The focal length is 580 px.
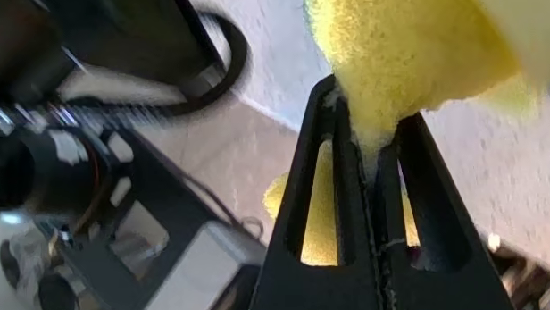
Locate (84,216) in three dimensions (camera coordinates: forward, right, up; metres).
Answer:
(0.588, -0.189, -0.060)

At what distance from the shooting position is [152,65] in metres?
0.165

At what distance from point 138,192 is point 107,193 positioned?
0.032m

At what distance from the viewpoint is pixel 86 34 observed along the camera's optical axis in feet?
0.505

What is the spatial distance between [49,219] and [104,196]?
5.4 centimetres

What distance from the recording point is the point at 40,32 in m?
0.178

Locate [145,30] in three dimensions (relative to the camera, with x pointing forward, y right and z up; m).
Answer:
(0.157, -0.035, 0.034)

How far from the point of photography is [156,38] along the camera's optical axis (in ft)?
0.524

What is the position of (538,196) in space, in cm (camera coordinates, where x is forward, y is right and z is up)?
(34.7, 16.2, -2.5)

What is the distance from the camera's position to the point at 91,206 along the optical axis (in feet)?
1.920

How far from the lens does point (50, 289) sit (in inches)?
73.90

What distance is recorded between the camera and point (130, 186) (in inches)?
23.27

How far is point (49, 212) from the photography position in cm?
55.8

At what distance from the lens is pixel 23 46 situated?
18.0 centimetres

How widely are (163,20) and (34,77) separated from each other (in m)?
0.054
